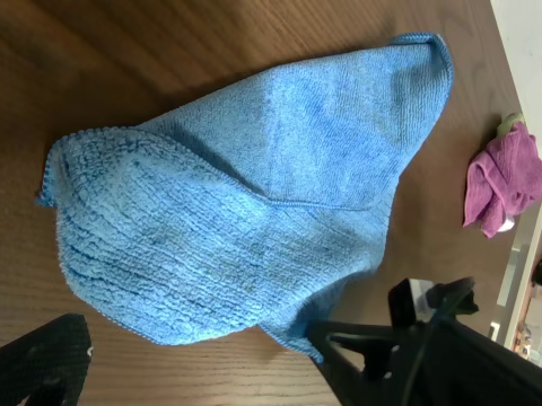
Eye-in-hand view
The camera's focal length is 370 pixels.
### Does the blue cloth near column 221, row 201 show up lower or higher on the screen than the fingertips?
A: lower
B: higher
B

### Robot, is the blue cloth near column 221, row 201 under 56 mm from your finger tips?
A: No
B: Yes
A

